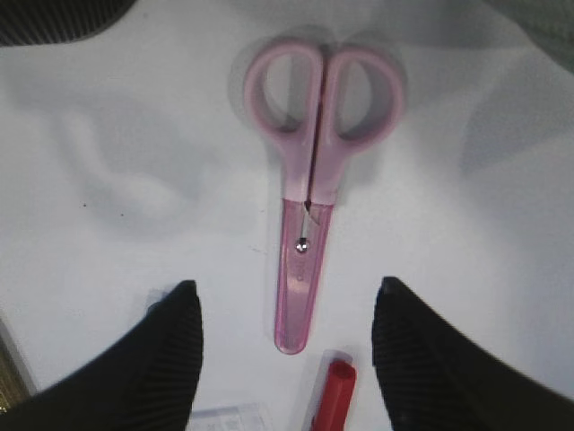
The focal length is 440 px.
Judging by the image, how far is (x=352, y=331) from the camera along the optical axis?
183mm

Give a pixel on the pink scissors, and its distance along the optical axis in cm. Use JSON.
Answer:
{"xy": [313, 215], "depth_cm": 16.1}

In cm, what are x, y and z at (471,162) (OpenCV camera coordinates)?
(6.3, -1.3, 15.3)

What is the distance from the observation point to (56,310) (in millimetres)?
192

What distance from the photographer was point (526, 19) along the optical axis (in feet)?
0.41

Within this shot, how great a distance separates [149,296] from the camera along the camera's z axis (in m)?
0.18

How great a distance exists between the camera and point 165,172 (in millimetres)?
165

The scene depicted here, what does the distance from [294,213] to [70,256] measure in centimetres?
9.6

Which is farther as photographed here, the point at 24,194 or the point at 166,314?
the point at 24,194

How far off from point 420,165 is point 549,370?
105 mm

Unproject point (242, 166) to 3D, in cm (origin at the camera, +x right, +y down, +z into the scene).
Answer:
(-1.7, -1.2, 16.1)

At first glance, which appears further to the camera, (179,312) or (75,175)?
(75,175)

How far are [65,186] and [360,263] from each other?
0.12m

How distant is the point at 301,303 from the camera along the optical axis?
17.5cm

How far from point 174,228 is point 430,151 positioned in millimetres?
100

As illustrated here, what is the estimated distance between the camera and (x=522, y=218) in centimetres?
15.9

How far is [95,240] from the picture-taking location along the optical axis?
0.18 m
